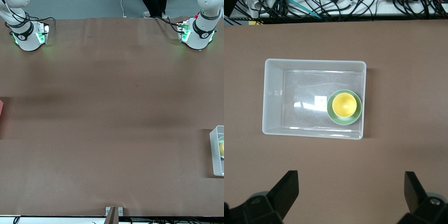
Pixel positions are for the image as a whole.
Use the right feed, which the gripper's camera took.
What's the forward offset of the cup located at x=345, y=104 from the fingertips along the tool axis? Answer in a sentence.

The cup located at x=345, y=104 lies ahead of the gripper tips, along the gripper axis, by 426 millimeters.

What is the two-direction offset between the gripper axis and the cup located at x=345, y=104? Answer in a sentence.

The end effector points straight at the cup located at x=345, y=104 after shifting 47 millimeters left and 56 millimeters up.

